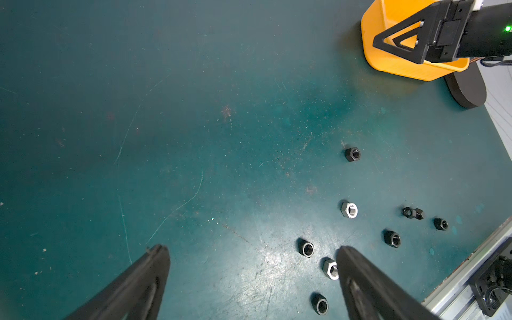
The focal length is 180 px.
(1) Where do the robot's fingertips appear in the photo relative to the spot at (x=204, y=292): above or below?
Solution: above
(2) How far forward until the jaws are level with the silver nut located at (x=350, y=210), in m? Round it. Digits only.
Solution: 0.18
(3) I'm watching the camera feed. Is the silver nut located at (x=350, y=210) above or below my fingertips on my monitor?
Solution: above
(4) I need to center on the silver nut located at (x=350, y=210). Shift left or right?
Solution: right
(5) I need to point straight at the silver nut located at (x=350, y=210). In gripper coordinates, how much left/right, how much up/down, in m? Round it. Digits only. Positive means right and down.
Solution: (0.17, 0.14)
